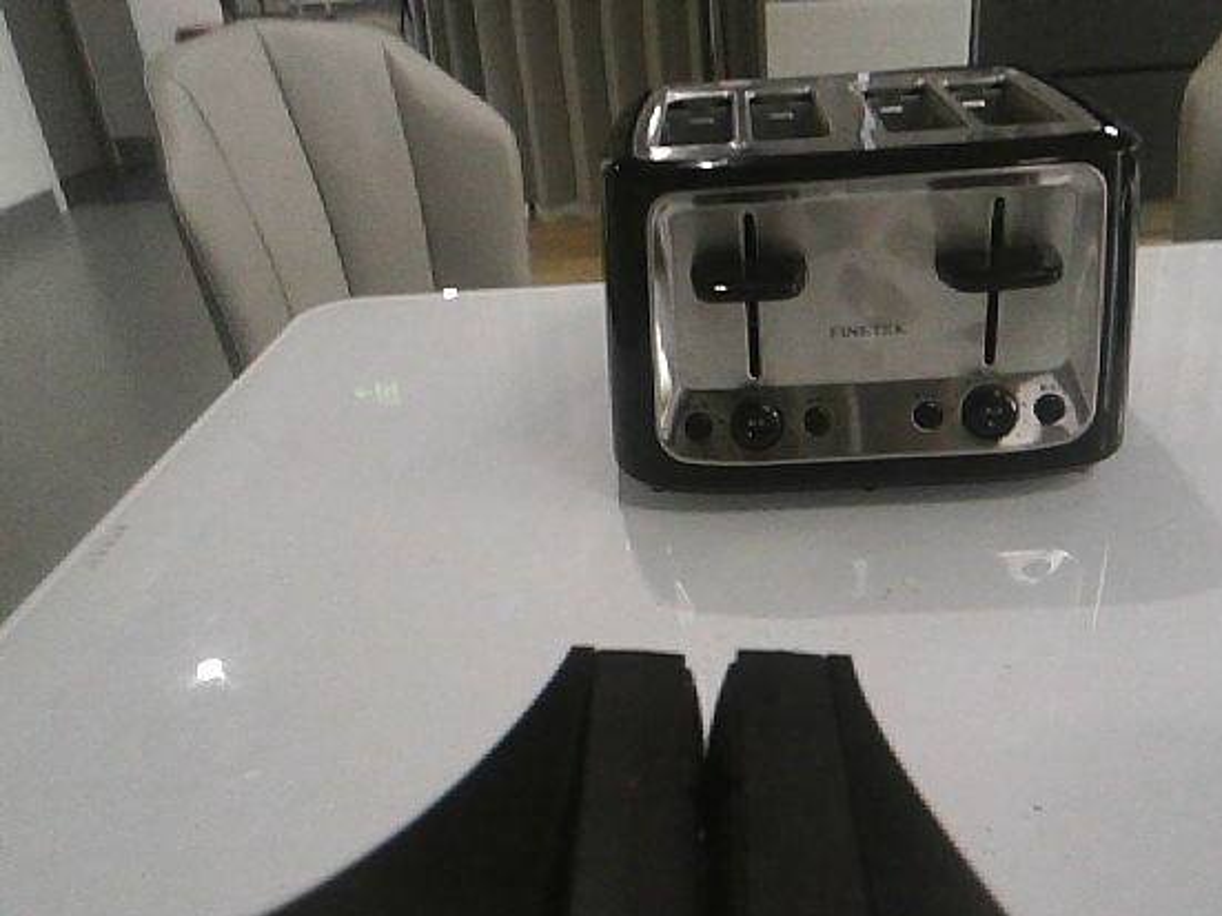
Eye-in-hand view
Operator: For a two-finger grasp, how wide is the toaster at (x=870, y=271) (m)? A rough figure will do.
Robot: Somewhere near 0.25m.
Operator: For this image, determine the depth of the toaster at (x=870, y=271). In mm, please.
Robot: Maybe 515mm.
